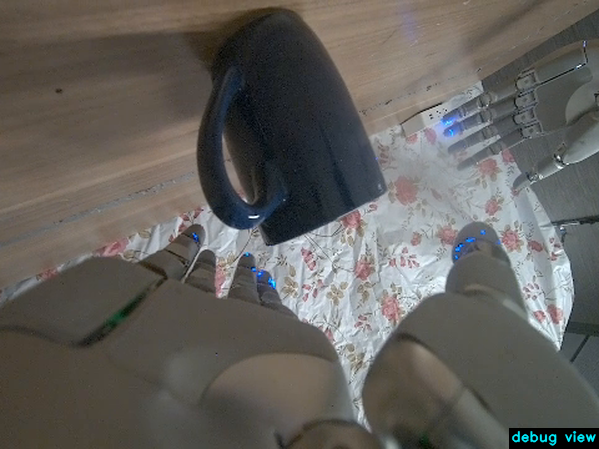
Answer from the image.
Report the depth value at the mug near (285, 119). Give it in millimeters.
About 134 mm from the camera.
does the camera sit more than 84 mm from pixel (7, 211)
Yes.
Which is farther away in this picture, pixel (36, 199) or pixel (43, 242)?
Pixel (43, 242) is further.
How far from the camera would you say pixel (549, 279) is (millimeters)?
Looks like 911 mm.
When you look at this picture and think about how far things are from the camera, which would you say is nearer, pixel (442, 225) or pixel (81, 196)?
The nearer one is pixel (81, 196).
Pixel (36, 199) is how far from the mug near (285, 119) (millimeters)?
Looks like 214 mm.
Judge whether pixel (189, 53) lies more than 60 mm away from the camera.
Yes.
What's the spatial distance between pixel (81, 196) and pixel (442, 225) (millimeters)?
I get 821 mm.
